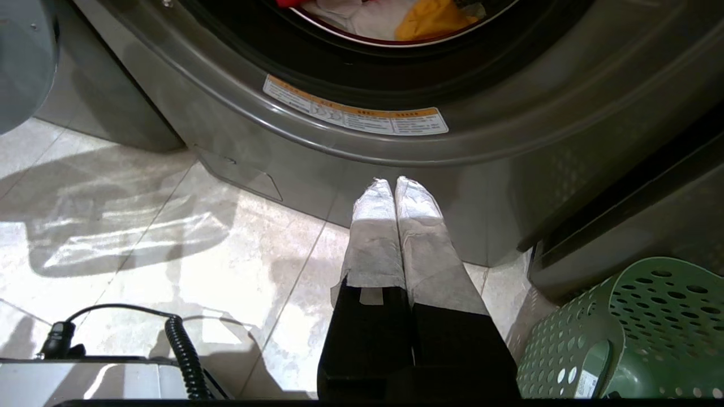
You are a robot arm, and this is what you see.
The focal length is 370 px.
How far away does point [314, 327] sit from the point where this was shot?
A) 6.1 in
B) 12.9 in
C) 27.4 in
C
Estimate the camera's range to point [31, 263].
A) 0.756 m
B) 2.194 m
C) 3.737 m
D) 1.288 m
A
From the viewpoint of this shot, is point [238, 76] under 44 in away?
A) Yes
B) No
A
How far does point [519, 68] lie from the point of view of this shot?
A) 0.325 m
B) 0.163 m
A
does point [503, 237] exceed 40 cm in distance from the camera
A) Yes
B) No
A
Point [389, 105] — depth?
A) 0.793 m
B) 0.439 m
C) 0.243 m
B
